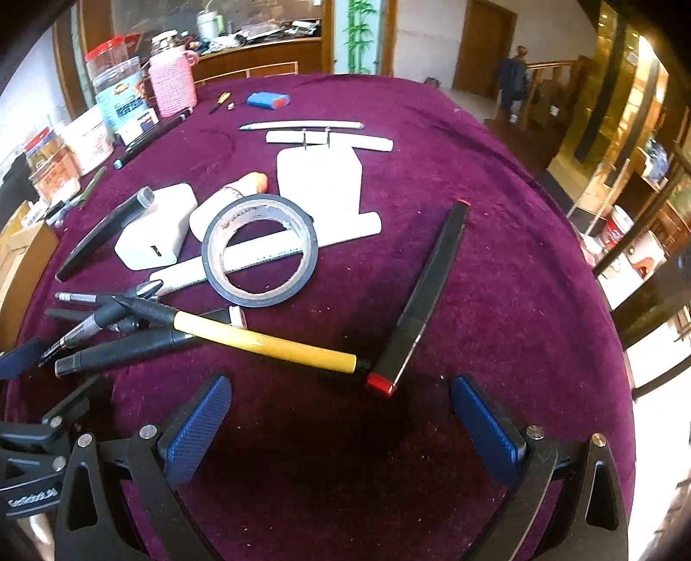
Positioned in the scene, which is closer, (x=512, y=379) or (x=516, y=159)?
(x=512, y=379)

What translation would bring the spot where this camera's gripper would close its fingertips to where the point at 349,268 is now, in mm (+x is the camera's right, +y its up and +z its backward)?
(4, 53, -20)

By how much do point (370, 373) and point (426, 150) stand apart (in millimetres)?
237

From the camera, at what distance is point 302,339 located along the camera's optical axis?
0.413ft

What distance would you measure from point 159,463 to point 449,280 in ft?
0.525

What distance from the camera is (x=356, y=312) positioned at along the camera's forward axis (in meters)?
0.135

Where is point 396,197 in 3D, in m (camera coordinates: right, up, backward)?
(0.041, 0.075, -0.186)

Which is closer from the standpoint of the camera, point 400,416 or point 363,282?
point 400,416

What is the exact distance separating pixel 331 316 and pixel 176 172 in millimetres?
231

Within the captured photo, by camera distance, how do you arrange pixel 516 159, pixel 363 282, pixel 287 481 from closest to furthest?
pixel 287 481
pixel 363 282
pixel 516 159

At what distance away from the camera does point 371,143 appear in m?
0.222

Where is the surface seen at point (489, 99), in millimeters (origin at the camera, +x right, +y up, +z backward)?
(2561, 3429, -3081)

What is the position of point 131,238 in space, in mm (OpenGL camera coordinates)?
(-137, 38, -130)

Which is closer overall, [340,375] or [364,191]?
[340,375]

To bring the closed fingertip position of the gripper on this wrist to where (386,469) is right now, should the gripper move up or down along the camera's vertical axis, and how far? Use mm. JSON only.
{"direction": "down", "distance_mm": 36}

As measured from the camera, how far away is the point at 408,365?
0.119m

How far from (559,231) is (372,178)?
0.174 m

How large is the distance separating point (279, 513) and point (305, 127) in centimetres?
33.6

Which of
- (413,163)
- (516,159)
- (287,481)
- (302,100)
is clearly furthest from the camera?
(302,100)

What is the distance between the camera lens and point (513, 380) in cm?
11.3

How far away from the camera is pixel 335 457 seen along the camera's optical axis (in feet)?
0.318

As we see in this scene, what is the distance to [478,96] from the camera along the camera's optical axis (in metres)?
3.082

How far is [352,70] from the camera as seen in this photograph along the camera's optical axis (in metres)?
0.904

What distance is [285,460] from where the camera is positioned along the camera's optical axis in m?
0.095

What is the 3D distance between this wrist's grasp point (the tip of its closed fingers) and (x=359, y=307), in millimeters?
33

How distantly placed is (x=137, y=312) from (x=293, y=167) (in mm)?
111

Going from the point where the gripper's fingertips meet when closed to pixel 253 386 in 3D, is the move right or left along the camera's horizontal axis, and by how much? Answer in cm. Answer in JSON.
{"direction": "left", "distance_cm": 4.1}
